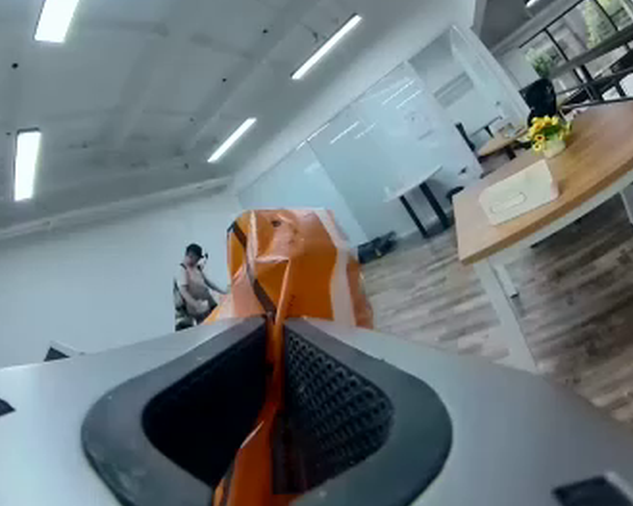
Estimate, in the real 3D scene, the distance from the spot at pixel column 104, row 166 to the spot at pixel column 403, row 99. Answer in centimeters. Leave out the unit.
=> 481.5
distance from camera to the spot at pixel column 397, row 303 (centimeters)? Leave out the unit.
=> 278.0
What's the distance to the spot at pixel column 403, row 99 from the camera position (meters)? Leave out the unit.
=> 3.961
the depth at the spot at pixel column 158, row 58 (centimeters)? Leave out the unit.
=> 259.0
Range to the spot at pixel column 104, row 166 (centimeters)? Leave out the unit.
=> 368.1
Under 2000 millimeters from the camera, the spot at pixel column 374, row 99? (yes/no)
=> no
